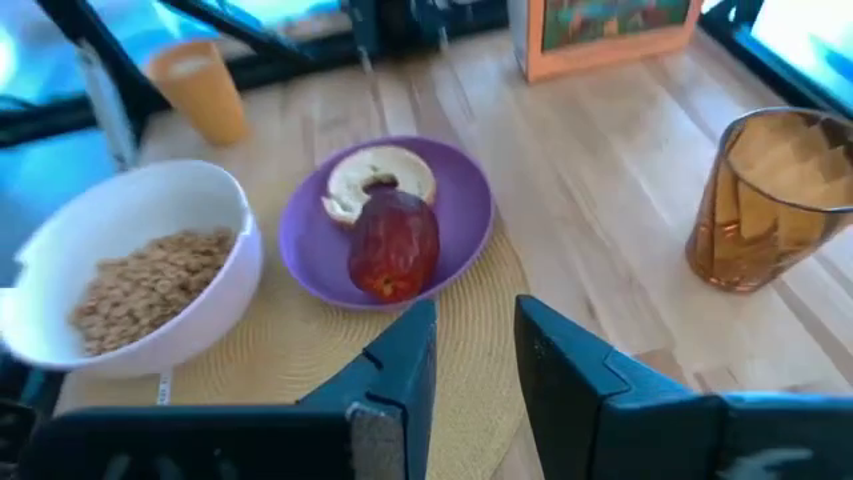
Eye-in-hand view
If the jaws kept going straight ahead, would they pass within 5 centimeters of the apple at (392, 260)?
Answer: No.
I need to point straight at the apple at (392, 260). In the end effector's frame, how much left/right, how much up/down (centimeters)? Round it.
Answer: Left by 4 centimeters, down by 6 centimeters.
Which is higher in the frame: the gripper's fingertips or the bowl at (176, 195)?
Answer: The bowl at (176, 195).
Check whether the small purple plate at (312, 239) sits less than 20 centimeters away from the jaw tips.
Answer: No.
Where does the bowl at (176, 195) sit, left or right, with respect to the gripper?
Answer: Left.
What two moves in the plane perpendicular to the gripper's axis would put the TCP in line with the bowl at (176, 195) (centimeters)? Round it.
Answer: Left by 24 centimeters, down by 4 centimeters.
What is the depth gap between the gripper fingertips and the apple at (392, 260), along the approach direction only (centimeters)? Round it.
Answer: About 19 centimeters.
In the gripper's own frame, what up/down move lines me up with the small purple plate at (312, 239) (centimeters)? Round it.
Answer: Down by 8 centimeters.
